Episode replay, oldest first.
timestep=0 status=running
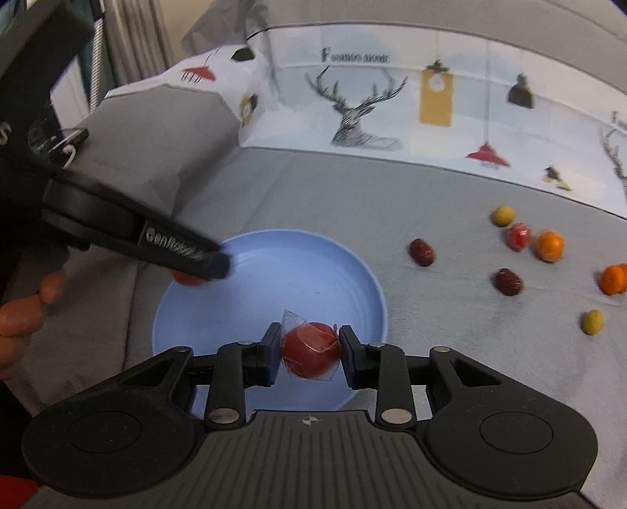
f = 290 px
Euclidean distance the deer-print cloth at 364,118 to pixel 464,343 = 42.8 cm.
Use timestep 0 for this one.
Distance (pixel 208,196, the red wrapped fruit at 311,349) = 33.7 cm.
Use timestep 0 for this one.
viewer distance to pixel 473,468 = 3.7 cm.
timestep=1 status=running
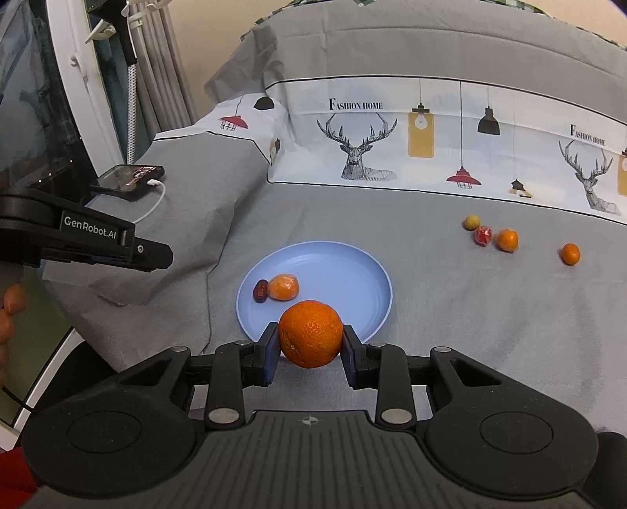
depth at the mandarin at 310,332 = 12.4 cm.
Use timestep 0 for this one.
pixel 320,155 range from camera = 45.1 cm.
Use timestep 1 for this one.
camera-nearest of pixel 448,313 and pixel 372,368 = Pixel 372,368.
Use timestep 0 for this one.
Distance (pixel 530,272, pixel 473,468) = 30.5 cm.
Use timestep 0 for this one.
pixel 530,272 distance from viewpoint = 25.7 cm.
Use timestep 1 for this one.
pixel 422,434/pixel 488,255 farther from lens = Pixel 488,255.
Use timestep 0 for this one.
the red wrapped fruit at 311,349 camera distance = 12.4 cm.
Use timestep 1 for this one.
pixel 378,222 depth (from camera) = 49.7 cm.
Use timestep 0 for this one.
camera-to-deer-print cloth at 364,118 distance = 48.5 cm.
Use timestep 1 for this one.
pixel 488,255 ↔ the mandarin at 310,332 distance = 39.4 cm.
